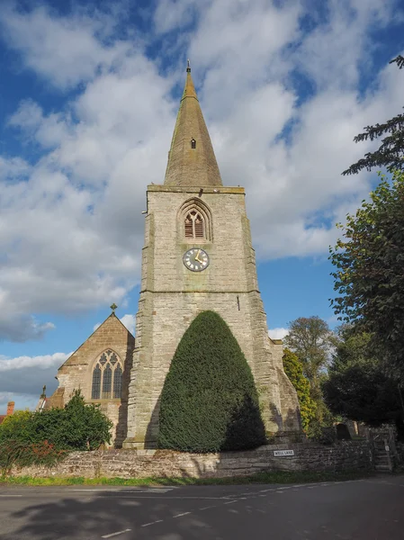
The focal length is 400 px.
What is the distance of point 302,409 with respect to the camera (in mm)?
34781

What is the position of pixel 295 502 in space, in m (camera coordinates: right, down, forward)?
(2.21, 5.49, 9.36)

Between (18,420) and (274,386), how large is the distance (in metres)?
12.6

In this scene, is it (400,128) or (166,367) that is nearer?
(400,128)

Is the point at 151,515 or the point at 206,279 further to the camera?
the point at 206,279

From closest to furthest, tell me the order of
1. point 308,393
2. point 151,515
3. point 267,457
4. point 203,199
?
point 151,515 < point 267,457 < point 203,199 < point 308,393

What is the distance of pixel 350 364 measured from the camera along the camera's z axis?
102 feet

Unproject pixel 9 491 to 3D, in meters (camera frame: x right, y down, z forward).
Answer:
(-6.10, 7.03, 12.56)

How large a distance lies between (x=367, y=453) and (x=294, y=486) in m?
7.02

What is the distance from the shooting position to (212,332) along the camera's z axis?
18125 mm

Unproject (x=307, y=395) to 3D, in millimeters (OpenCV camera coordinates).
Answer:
(9548, 11384, 35938)

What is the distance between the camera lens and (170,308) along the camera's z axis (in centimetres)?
2097

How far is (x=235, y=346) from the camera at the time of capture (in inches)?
707

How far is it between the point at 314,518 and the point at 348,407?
23359 mm

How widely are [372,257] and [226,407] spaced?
8.49 metres

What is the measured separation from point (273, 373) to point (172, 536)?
552 inches

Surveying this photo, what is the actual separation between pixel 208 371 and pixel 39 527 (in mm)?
10310

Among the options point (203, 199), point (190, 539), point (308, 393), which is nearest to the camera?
point (190, 539)

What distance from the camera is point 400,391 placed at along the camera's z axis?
25938 millimetres

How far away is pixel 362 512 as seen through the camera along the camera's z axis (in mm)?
8141

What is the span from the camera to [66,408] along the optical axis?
1827cm

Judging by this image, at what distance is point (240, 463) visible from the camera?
49.3 ft

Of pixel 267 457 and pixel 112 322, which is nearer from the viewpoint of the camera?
pixel 267 457
